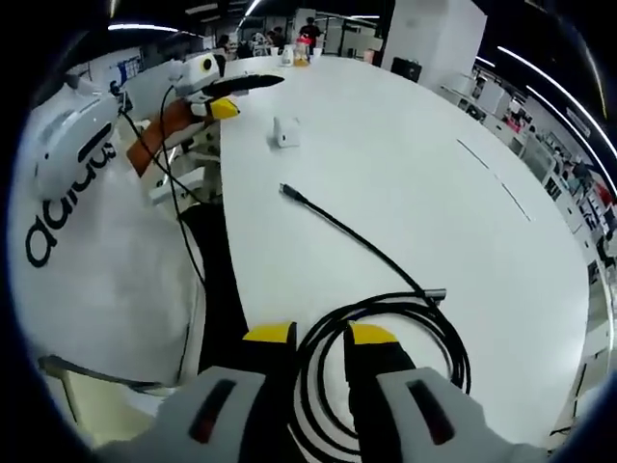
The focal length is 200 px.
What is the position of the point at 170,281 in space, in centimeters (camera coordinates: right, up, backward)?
(-26.0, -8.0, -27.7)

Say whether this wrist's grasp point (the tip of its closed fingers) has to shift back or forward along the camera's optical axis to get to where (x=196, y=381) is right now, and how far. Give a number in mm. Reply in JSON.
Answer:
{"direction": "back", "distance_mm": 78}

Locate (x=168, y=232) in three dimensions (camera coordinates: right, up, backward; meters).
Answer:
(-0.295, 0.004, -0.316)

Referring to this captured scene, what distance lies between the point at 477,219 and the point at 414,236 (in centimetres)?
15.0

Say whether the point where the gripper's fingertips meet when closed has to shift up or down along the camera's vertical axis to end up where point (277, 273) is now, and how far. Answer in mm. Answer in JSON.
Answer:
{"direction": "up", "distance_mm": 22}

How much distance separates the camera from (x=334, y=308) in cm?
16.0

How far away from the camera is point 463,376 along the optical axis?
123mm

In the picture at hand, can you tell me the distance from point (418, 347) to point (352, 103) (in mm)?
535

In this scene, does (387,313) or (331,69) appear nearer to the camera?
(387,313)

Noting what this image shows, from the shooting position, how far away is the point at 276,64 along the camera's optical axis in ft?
2.730

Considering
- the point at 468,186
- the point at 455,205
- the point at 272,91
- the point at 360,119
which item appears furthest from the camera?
the point at 272,91

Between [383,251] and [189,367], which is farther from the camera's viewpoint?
[189,367]

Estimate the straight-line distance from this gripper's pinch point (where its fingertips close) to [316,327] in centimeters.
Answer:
2.9

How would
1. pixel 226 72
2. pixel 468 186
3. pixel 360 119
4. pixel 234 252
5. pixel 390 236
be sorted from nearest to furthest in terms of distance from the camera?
pixel 234 252 < pixel 390 236 < pixel 468 186 < pixel 360 119 < pixel 226 72

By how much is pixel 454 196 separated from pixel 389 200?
0.132 m

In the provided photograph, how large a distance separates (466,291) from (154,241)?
46.2cm

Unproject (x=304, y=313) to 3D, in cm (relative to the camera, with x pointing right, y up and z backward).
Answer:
(-1.3, -6.3, -15.5)

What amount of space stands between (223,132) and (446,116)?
78.9 cm

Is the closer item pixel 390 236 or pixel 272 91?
pixel 390 236

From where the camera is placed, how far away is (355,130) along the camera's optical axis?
1.127 feet

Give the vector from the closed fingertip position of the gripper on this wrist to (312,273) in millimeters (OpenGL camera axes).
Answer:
(-17, 22, -48)

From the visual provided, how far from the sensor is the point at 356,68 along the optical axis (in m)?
0.956

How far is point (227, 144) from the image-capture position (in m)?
0.281

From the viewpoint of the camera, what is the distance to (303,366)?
0.129 meters

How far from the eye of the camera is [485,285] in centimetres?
18.4

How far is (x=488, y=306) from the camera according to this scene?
0.552ft

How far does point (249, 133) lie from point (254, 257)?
0.787 feet
